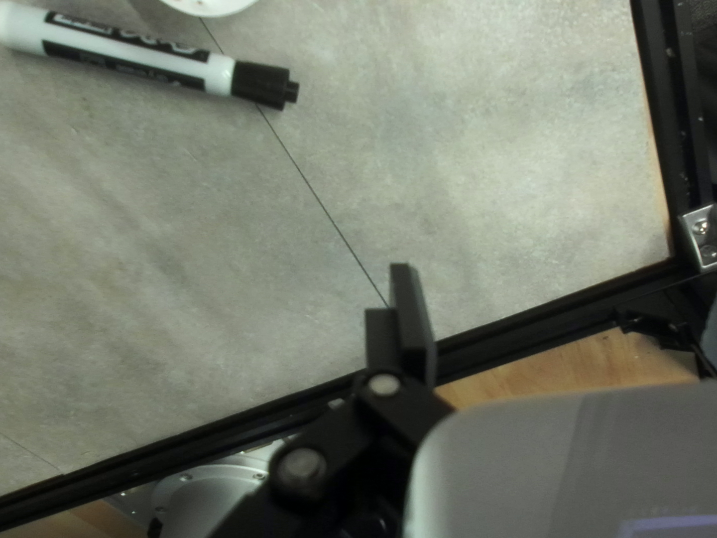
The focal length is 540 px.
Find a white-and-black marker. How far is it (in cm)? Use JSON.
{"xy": [34, 30], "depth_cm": 19.9}
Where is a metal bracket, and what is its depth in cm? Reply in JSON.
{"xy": [704, 224], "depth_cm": 28.3}
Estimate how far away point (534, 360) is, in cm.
34.7
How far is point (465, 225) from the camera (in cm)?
28.1
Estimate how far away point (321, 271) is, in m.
0.293
